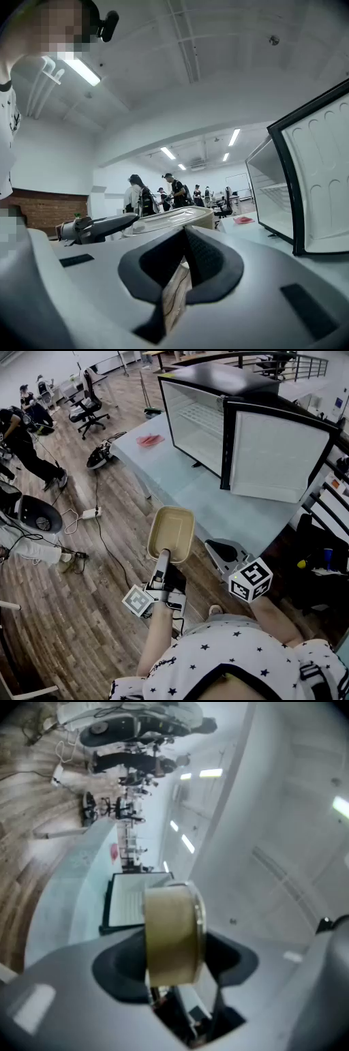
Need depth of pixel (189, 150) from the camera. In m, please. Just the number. 4.13
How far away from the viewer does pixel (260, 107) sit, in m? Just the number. 1.38
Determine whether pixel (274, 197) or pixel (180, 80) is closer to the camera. pixel (274, 197)
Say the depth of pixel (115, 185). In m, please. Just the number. 2.97
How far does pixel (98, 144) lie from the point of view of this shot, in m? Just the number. 2.51
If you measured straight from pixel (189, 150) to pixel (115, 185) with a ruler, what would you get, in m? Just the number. 2.97
